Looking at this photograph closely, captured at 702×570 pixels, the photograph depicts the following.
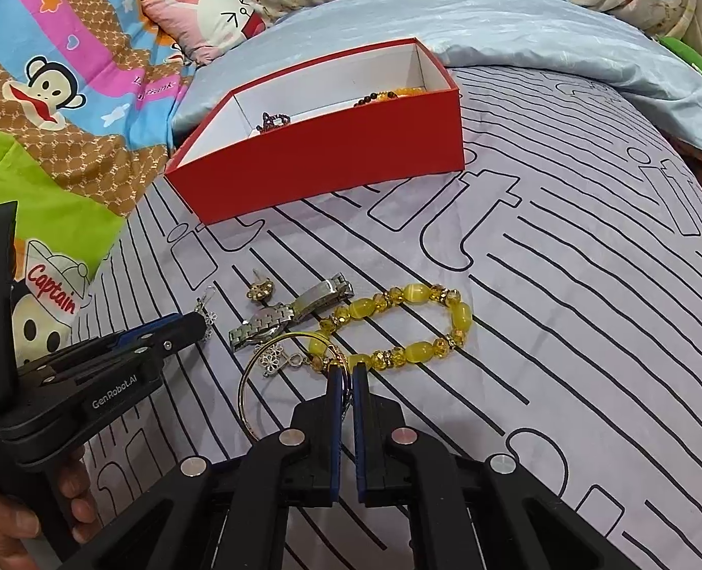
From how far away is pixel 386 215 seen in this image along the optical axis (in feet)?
0.686

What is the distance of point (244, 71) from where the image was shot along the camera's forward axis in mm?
456

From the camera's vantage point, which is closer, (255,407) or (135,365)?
(135,365)

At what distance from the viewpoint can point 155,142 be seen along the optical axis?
0.433 metres

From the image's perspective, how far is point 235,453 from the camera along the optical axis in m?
0.148

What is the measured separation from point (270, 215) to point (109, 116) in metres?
0.518

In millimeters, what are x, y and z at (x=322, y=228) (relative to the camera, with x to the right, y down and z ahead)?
(-20, -39, 218)

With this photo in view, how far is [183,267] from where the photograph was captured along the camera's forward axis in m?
0.243

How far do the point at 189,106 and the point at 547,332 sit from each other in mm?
592

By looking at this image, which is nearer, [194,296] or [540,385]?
[540,385]

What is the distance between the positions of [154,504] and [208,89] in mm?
641

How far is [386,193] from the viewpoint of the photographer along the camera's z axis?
8.67 inches

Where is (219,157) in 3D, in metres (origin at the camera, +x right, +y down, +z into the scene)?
(-0.096, -0.094, 0.205)

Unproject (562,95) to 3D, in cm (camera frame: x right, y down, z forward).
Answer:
(23.6, -21.5, 24.7)

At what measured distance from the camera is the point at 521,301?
0.496 ft

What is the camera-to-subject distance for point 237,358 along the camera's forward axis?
18.3 centimetres

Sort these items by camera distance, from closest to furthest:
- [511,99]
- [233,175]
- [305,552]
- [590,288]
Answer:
[305,552], [590,288], [233,175], [511,99]

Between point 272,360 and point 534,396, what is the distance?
0.141 metres

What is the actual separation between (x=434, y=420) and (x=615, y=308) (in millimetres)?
119

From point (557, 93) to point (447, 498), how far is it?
39.2cm

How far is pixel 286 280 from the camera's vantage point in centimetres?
20.4

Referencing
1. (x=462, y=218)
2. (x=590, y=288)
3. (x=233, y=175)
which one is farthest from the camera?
(x=233, y=175)

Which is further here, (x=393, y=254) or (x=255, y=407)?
(x=393, y=254)
